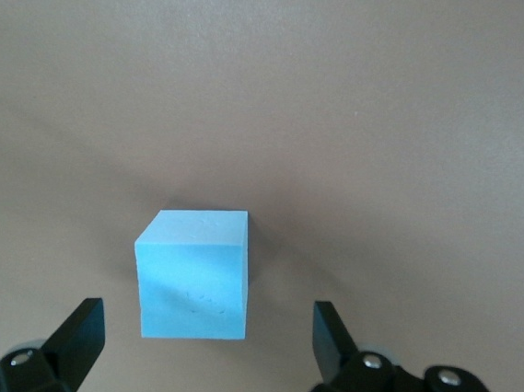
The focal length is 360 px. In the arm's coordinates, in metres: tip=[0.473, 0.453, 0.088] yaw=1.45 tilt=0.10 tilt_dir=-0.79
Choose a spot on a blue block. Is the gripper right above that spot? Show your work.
Blue block: at (193, 276)
Spot straight below the gripper: (218, 276)
Gap right in the picture ≈ -0.014 m
Gap up in the picture ≈ -0.001 m
Picture right, in the arm's axes = (cos(yaw), sin(yaw)) = (cos(1.45), sin(1.45)) = (0.121, 0.993)
Picture up, in the arm's axes = (-sin(yaw), cos(yaw)) = (-0.993, 0.121)
Move = gap right × picture right + gap up × picture up = -0.014 × (0.121, 0.993) + (-0.001) × (-0.993, 0.121) = (-0.001, -0.014) m
New position = tip + move = (0.473, 0.453) + (-0.001, -0.014) = (0.472, 0.439) m
Distance to move = √((-0.001)² + (-0.014)²) = 0.014 m
Lined up (within 0.02 m)? 0.014 < 0.02, so yes
